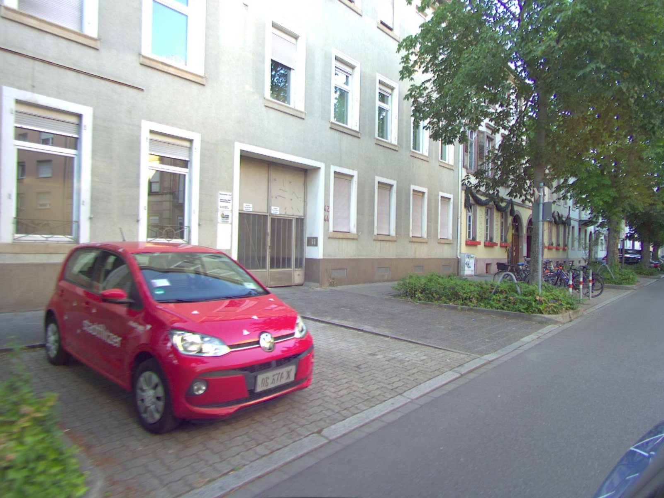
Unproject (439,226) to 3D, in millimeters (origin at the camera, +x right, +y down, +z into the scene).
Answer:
(4881, -1002, 18962)

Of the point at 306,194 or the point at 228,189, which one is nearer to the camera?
the point at 228,189

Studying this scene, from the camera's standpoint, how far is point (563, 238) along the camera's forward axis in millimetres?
35687

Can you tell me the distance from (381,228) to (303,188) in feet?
12.8

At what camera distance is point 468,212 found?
69.8ft

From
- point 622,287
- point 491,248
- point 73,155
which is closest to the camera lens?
point 73,155

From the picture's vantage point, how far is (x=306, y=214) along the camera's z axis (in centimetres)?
1335

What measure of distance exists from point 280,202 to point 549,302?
7561 mm

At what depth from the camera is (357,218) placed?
14.5 meters

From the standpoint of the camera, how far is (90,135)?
797cm

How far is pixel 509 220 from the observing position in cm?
2591

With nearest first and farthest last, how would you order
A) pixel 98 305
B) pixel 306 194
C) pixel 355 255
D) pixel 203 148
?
pixel 98 305
pixel 203 148
pixel 306 194
pixel 355 255

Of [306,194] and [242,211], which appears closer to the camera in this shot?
[242,211]

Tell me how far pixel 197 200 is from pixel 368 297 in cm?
511

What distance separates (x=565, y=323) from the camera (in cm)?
899

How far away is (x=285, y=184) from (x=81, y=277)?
8.62 m

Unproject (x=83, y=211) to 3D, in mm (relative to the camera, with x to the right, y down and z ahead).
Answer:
(-4904, -716, 7894)

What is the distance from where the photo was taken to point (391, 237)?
15.9 m

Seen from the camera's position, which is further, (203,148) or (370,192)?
(370,192)

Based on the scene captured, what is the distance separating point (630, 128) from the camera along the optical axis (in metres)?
9.40

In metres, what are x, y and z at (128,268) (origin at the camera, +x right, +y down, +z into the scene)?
(-2.28, 0.21, 4.51)

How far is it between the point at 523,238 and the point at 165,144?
25417 mm

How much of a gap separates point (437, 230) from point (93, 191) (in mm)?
14376
